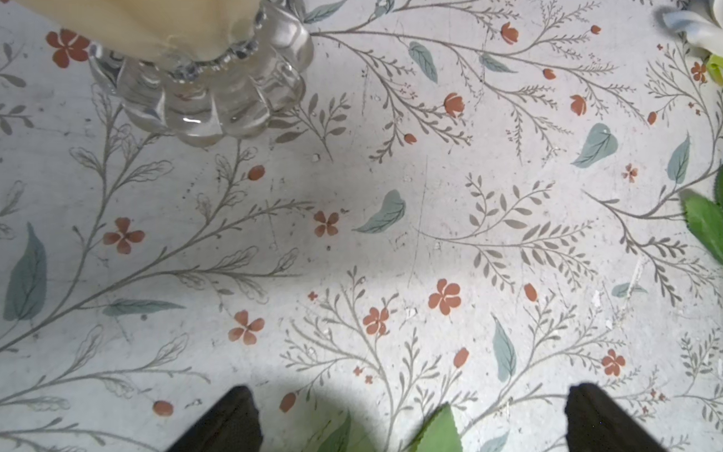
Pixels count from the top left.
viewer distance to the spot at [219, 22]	112mm
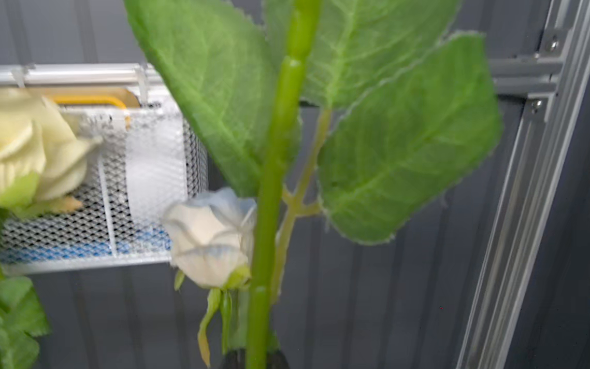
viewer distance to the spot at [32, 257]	224mm
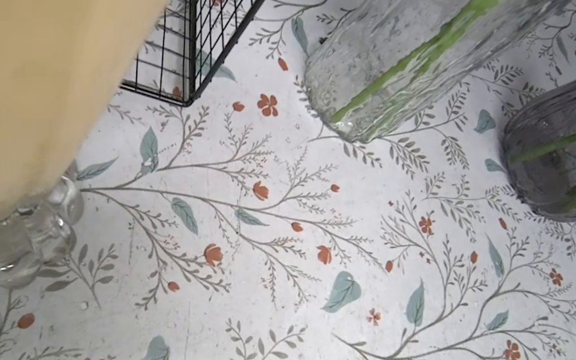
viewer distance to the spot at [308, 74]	319mm
